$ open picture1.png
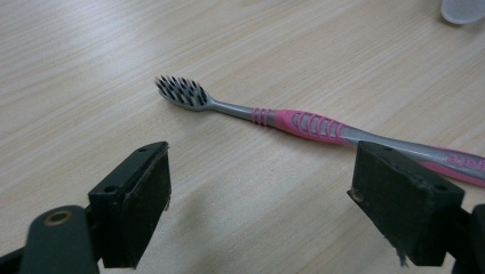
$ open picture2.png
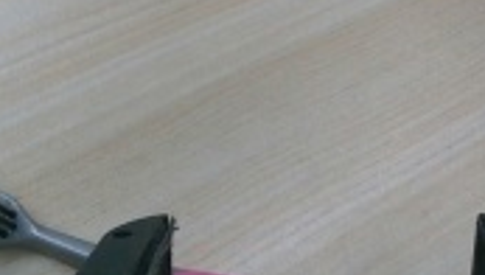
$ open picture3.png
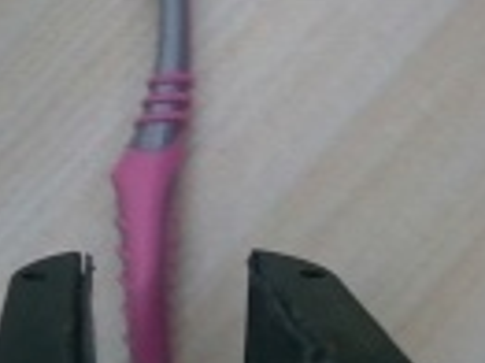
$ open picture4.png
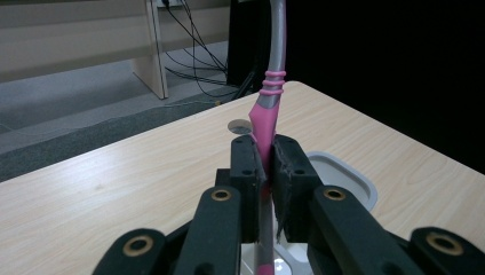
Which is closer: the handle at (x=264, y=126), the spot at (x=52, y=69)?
It looks like the handle at (x=264, y=126) is nearer.

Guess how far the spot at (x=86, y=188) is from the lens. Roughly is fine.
The spot at (x=86, y=188) sits about 34 centimetres away.

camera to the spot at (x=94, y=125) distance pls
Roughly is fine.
150 centimetres or so.

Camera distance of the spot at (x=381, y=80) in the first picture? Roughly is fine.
About 15 centimetres.

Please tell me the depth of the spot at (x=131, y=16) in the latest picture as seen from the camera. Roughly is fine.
Looks like 136 centimetres.

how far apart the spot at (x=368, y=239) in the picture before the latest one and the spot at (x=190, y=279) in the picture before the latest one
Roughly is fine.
Straight line: 3 centimetres.

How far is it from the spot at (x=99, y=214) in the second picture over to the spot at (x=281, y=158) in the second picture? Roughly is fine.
Looks like 5 centimetres.

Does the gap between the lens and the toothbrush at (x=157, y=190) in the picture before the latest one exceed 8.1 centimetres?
yes

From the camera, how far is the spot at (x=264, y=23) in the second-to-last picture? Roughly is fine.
I'd say 15 centimetres.

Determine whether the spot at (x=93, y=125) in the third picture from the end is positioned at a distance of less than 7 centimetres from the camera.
no

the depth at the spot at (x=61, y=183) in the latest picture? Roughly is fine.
Its depth is about 34 centimetres.

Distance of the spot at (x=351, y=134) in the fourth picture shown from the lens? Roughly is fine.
Estimated at 47 centimetres.

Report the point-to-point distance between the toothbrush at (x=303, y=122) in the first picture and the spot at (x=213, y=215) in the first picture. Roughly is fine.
6 centimetres or so.

